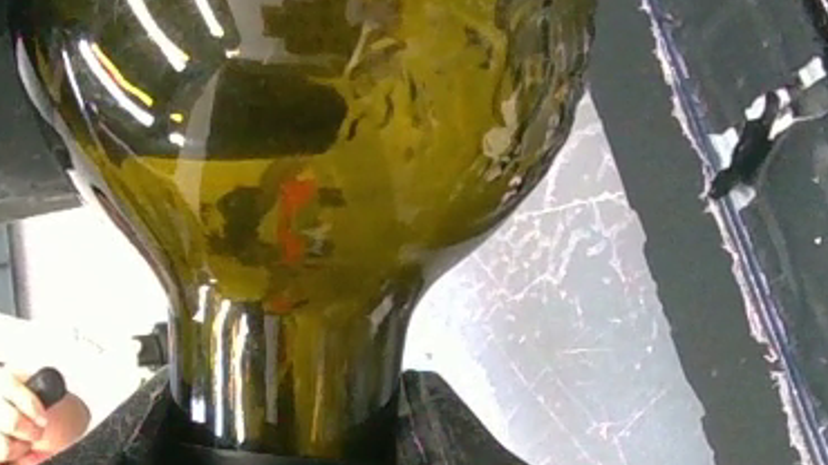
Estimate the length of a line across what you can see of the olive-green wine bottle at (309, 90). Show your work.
Real size: about 6.2 cm
Edges: (29, 87), (577, 93)
Size in the image = sqrt((577 - 29)^2 + (93 - 87)^2) = 548 px
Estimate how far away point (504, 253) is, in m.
0.555
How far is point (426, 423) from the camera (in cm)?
11.4
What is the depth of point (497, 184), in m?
0.107
